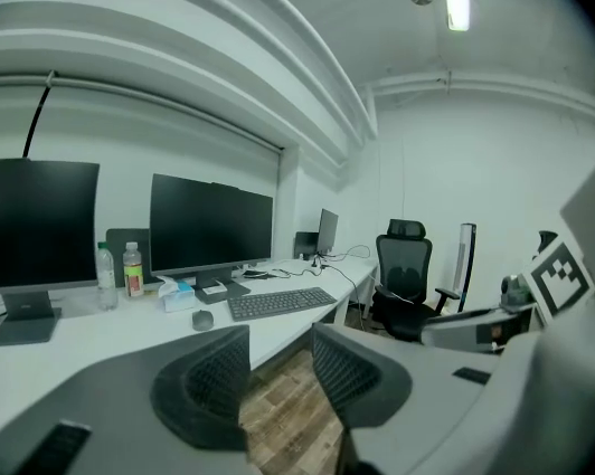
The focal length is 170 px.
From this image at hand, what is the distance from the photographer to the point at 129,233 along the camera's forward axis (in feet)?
1.475

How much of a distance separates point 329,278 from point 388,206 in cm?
148.3

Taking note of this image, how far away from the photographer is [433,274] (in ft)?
5.610

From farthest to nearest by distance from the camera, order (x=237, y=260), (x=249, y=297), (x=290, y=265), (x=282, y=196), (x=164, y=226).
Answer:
(x=282, y=196)
(x=290, y=265)
(x=237, y=260)
(x=249, y=297)
(x=164, y=226)

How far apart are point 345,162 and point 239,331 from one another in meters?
2.477

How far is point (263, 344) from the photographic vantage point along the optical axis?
0.372 meters

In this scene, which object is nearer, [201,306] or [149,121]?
[201,306]

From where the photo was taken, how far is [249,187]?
127.9 cm

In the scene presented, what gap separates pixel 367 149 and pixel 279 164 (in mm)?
1312

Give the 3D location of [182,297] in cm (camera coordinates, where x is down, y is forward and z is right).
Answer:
(19.3, 44.6, -36.3)

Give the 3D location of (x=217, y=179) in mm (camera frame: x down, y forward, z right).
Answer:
(-403, 1038, -535)

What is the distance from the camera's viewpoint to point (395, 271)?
132.8 centimetres

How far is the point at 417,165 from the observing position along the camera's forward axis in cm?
177.9

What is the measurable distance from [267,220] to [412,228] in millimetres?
1284

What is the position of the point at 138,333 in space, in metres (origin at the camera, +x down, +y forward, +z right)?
(0.245, 0.279, -0.398)

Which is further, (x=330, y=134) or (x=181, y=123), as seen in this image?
(x=330, y=134)

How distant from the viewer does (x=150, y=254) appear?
395 millimetres

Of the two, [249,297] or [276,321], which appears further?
[249,297]

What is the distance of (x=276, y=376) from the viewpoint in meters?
0.957

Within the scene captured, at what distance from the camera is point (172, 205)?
44.8 centimetres

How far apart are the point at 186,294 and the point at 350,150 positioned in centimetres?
244.2

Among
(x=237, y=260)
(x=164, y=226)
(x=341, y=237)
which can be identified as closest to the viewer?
(x=164, y=226)

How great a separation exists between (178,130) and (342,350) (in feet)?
4.011
